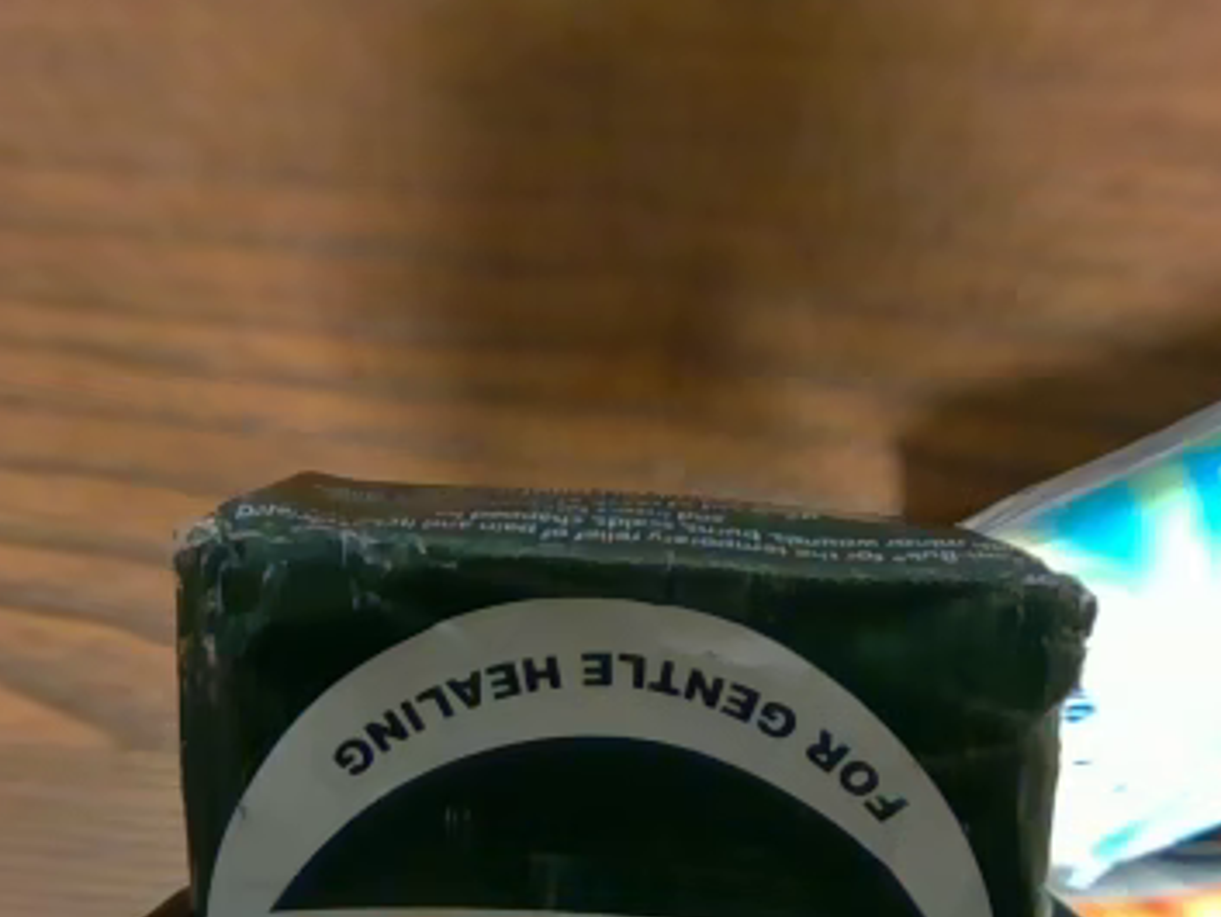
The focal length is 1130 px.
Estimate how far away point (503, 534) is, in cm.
7.8
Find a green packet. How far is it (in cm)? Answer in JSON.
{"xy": [624, 742], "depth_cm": 7.6}
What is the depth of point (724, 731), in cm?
7.6
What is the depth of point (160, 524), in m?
0.190
